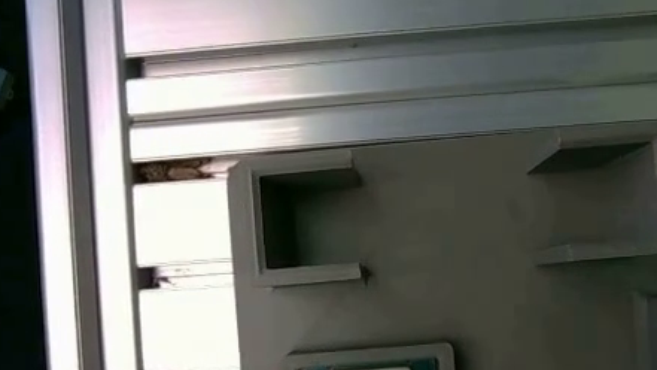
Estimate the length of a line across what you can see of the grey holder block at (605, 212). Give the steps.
True size ≈ 3.6 cm
Opposite edges: (598, 134), (609, 257)
Size in the image = √((609 - 598)² + (257 - 134)²) = 123 px
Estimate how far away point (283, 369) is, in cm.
20.0
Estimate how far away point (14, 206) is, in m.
1.07
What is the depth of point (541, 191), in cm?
20.8
